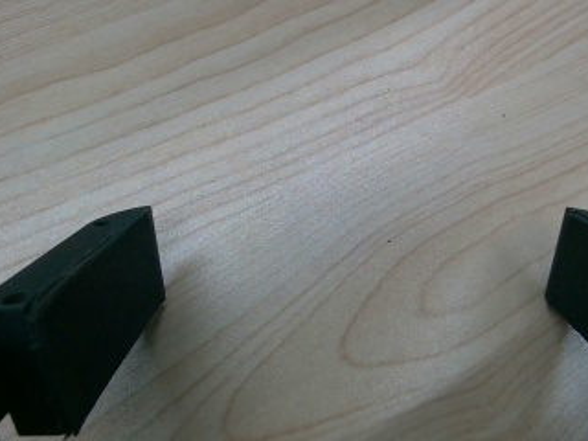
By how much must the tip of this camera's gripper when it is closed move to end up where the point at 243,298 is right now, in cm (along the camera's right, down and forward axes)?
(-3.2, 1.5, 0.3)

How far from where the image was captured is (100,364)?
7.4cm

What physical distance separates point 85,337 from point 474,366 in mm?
93

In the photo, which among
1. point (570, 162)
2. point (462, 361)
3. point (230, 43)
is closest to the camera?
point (462, 361)

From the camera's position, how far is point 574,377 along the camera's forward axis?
10.2 cm

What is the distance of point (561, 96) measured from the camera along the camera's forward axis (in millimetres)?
138

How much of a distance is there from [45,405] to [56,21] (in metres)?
0.16

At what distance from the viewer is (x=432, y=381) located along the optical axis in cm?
10.4

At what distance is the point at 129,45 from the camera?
0.505 feet

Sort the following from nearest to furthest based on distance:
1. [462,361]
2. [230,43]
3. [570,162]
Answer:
[462,361] < [570,162] < [230,43]

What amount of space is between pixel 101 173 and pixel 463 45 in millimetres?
140

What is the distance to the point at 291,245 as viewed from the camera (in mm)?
122

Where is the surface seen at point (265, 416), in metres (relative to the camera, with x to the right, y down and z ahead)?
(-0.007, 0.050, 0.103)

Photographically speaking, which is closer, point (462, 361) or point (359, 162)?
point (462, 361)

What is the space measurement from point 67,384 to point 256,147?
0.09 meters

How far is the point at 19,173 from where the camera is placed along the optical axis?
0.14m

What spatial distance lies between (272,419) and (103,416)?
0.04 meters

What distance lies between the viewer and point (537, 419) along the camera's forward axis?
0.10 metres

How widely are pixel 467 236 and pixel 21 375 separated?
0.369 feet

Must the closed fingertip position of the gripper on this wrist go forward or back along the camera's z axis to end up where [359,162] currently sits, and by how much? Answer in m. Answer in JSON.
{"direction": "forward", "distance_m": 0.020}

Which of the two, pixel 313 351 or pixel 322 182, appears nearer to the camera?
pixel 313 351

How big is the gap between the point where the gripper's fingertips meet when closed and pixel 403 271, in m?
0.02

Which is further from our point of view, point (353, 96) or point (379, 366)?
point (353, 96)

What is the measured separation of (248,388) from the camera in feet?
0.35

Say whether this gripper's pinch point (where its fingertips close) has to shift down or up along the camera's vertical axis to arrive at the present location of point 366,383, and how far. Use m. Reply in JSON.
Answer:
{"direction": "down", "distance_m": 0.035}

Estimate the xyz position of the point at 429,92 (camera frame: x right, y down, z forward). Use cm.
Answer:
(4.9, -4.6, 14.1)

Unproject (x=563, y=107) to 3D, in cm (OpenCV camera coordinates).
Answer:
(9.6, -4.1, 13.6)
